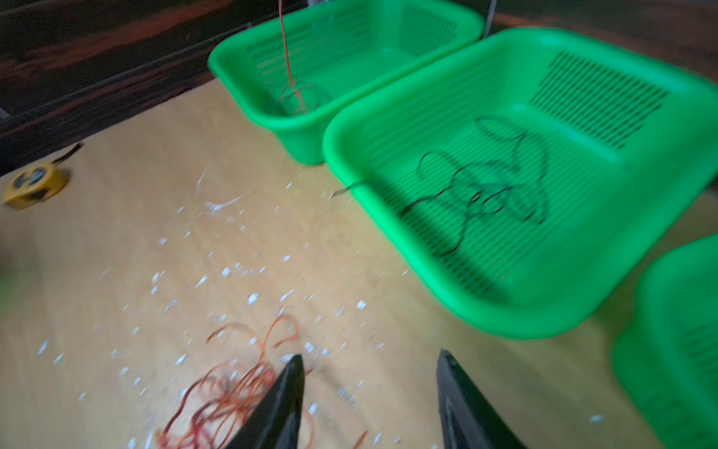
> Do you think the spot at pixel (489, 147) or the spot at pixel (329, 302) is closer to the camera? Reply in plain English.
Of the spot at pixel (489, 147) and the spot at pixel (329, 302), the camera is closer to the spot at pixel (329, 302).
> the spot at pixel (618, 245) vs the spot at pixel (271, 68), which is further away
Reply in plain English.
Out of the spot at pixel (618, 245) and the spot at pixel (271, 68), the one further from the camera is the spot at pixel (271, 68).
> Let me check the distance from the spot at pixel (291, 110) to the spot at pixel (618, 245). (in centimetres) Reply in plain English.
A string stretched from the spot at pixel (291, 110) to the spot at pixel (618, 245) would measure 45.5 cm.
